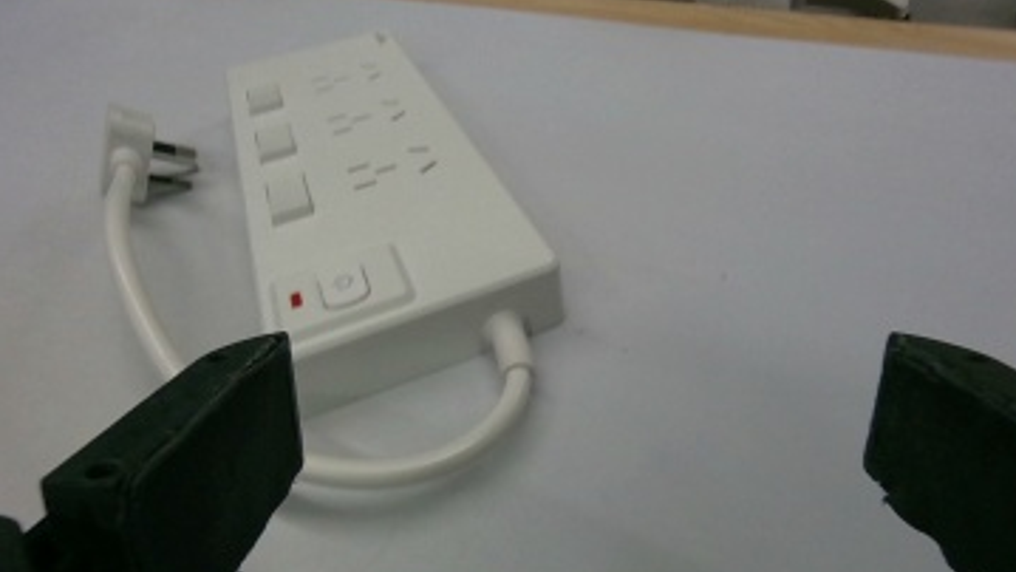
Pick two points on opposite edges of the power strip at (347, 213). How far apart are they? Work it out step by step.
Actual size ≈ 8.2 cm
Endpoints: (254, 248), (485, 164)
Apparent size = √((485 - 254)² + (248 - 164)²) = 246 px
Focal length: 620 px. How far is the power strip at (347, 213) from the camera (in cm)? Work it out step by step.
Distance = focal length · actual size / apparent size = 620 · 8.2 / 246 = 20.7 cm
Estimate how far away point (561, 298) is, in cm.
18.9
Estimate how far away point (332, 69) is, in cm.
29.0
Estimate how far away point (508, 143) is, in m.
0.277
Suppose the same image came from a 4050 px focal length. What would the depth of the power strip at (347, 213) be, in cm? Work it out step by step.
Distance = focal length · actual size / apparent size = 4050 · 8.2 / 246 = 135.0 cm
